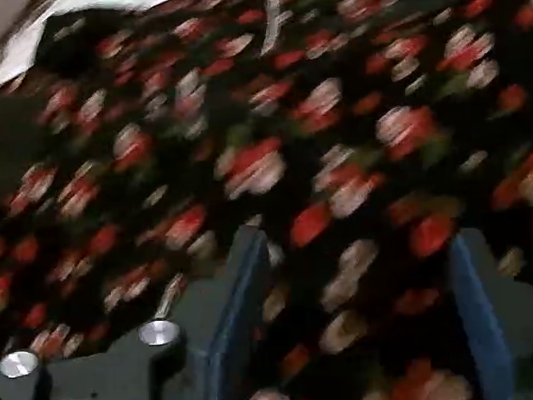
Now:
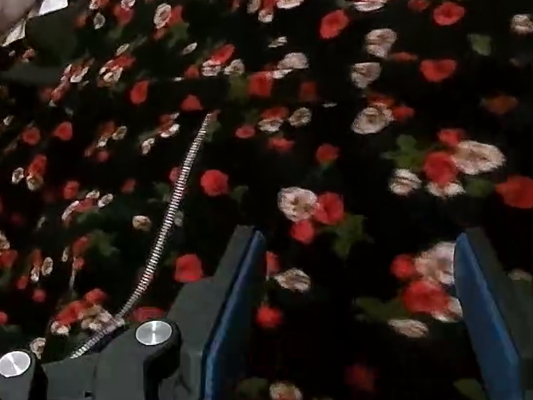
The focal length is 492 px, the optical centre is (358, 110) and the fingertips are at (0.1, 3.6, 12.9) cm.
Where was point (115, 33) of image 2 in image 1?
[79, 142]
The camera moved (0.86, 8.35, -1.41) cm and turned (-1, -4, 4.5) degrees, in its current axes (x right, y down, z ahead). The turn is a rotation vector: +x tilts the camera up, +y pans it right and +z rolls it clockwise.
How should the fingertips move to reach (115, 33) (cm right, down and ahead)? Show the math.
Match in image 1: (79, 142)
Lens distortion: too large to triangulate
Depth by eye ≈ 29.9 cm
Right of the camera ≈ -16.3 cm
Down from the camera ≈ -5.2 cm
From the fingertips = (right, down, depth) - fingertips = (-16.3, -5.2, 29.9) - (0.1, 3.6, 12.9) = (-16.4, -8.8, 17.0) cm
Would the fingertips close on that exact spot? no
